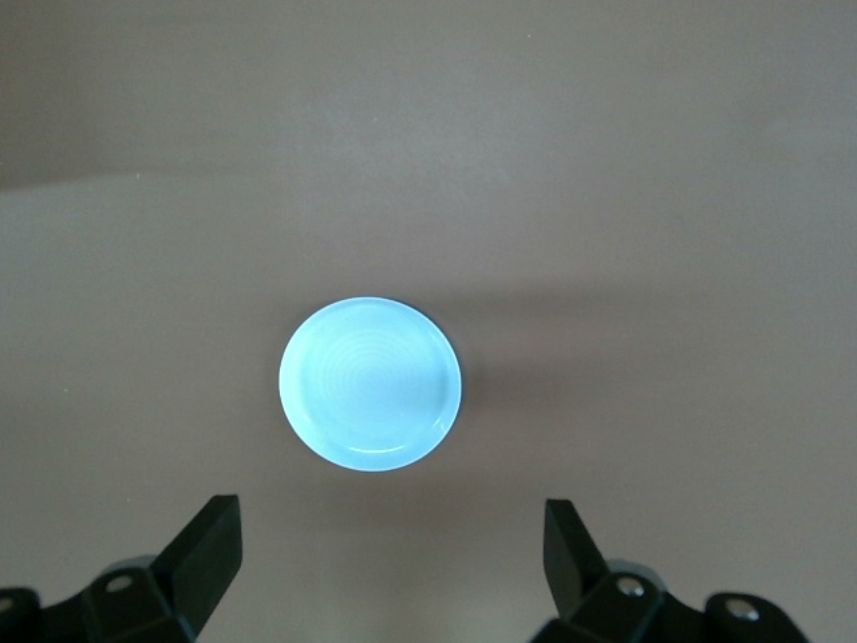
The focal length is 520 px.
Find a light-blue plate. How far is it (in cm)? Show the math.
Position in the image: (370, 374)
Endpoints: (279, 384), (461, 384)
Apparent span = 461 - 279 = 182 px
Real span: about 18.3 cm
Distance from the camera = focal length * real span / apparent span = 520 * 18.3 / 182 = 52.3 cm
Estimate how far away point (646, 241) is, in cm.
50.0
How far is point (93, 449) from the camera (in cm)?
56.0
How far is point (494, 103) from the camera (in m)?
0.48
